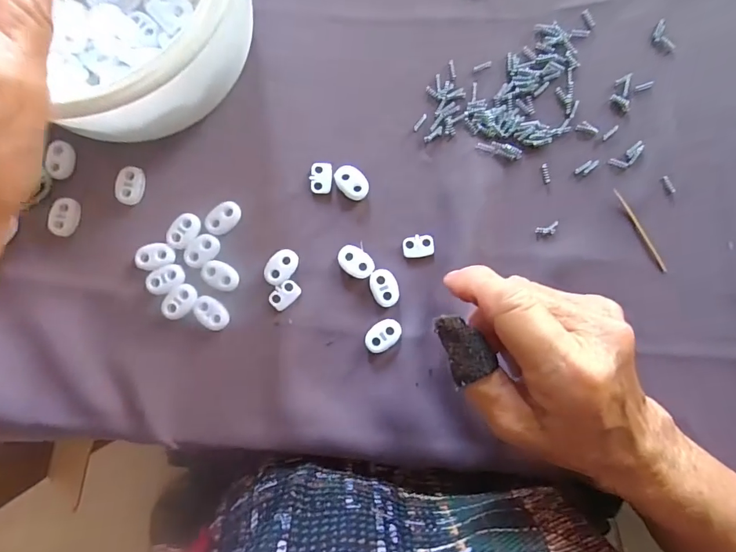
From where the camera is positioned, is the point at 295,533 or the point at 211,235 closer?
the point at 295,533

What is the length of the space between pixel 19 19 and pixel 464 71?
21.7cm

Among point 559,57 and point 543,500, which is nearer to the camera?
point 543,500

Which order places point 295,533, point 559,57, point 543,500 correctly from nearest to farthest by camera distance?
point 295,533, point 543,500, point 559,57

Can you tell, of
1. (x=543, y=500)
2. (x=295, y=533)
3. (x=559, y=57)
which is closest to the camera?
(x=295, y=533)

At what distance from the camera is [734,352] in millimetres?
260

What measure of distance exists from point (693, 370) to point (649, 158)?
0.443 ft

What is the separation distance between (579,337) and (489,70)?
18.3 cm

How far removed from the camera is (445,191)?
267 millimetres

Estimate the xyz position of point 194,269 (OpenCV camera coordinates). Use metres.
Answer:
(-0.103, -0.004, 0.266)

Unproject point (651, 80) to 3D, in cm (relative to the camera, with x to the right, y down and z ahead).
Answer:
(17.7, -12.2, 26.6)

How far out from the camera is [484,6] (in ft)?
0.903

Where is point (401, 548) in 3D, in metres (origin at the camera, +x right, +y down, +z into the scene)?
(0.017, 0.134, 0.215)

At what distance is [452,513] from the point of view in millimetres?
245

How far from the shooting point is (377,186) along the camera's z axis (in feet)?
0.884

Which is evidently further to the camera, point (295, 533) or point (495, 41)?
point (495, 41)

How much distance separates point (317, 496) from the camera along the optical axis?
240 mm

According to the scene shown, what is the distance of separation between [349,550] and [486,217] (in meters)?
0.191

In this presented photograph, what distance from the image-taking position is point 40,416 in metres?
0.257

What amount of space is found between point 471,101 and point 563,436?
198mm

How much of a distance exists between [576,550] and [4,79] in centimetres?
31.1

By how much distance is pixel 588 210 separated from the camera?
10.43 inches

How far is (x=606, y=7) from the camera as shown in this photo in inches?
10.62
